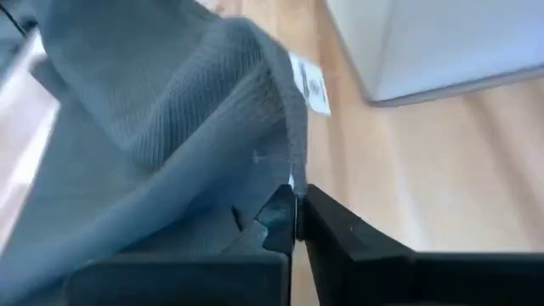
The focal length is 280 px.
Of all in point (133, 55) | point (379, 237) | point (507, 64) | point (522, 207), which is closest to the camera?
point (379, 237)

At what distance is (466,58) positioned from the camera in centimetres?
20.8

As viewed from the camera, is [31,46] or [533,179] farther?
[31,46]

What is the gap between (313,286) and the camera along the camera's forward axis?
0.178 m

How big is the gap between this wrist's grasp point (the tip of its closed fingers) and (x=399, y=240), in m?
0.113

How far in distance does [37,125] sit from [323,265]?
35.7cm

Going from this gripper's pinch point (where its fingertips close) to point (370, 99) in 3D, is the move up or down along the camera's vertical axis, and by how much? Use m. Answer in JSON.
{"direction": "up", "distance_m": 0.065}

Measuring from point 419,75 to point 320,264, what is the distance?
0.199m

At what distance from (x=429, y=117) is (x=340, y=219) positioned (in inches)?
7.55

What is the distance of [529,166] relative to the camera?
192mm

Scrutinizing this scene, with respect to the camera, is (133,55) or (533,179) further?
(133,55)

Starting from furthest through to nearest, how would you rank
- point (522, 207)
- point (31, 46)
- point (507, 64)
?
point (31, 46), point (507, 64), point (522, 207)

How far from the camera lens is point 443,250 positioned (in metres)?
0.176

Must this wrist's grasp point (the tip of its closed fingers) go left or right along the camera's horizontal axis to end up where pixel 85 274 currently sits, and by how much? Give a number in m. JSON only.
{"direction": "left", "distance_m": 0.033}

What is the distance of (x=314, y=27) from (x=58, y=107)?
295 mm

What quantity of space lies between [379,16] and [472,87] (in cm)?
11.5

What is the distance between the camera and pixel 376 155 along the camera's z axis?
216mm

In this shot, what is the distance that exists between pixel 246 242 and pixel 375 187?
0.537ft

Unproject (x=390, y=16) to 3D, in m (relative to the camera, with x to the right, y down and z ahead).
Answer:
(0.075, -0.086, 0.173)

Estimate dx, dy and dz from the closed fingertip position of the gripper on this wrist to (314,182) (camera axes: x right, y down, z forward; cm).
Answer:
(2.4, 0.4, 10.5)

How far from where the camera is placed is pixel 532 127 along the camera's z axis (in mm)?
206

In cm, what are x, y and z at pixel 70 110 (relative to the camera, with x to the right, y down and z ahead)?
(-21.3, -4.6, 29.2)

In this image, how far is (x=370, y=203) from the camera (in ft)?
0.652

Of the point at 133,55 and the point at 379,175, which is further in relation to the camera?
the point at 133,55

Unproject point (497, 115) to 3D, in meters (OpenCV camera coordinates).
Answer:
(0.179, -0.030, 0.215)

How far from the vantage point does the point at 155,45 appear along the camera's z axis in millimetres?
302

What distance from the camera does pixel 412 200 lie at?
0.638 ft
